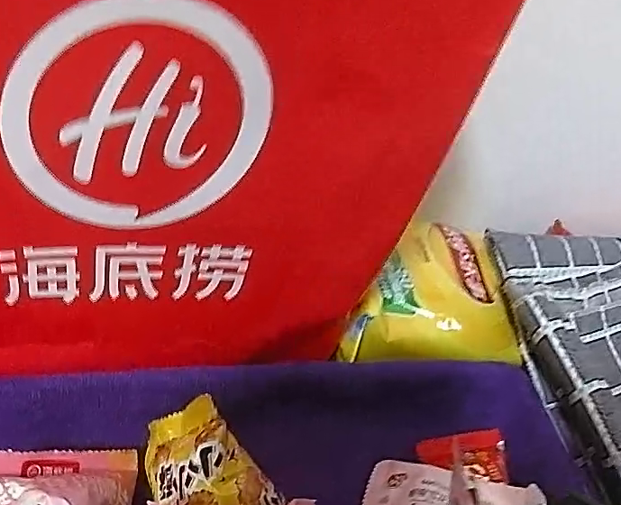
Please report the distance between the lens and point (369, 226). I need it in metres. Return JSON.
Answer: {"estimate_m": 0.222}
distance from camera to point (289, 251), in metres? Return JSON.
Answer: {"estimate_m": 0.217}
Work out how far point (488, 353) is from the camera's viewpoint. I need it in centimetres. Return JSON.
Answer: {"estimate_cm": 32.7}
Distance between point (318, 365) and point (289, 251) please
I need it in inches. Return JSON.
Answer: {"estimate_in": 2.9}
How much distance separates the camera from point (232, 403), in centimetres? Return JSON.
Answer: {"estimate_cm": 24.7}
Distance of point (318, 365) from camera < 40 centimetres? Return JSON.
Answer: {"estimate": true}
